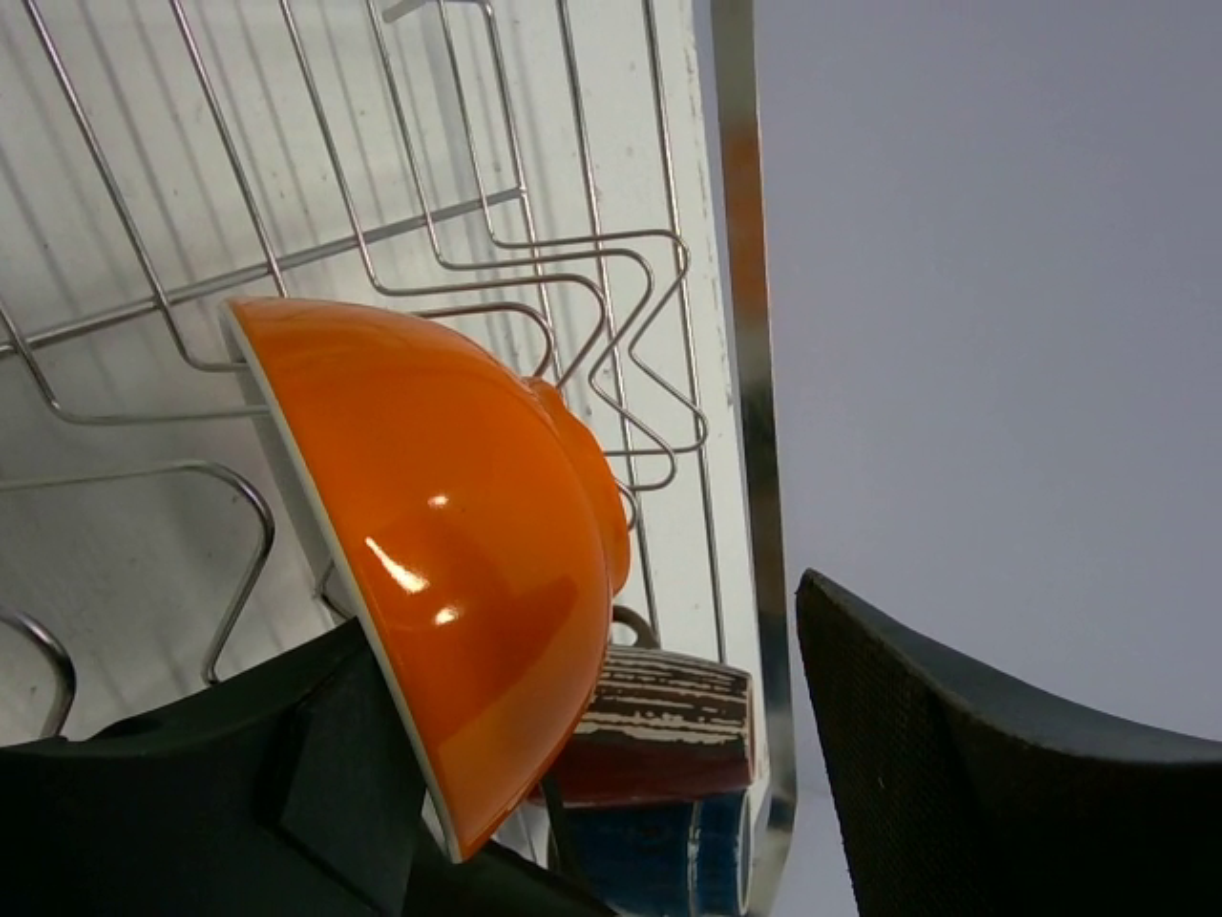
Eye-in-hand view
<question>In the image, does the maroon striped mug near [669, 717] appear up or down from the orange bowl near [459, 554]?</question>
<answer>down</answer>
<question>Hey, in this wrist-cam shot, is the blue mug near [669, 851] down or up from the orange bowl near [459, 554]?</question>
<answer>down</answer>
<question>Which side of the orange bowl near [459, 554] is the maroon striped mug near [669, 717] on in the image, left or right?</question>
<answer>right</answer>
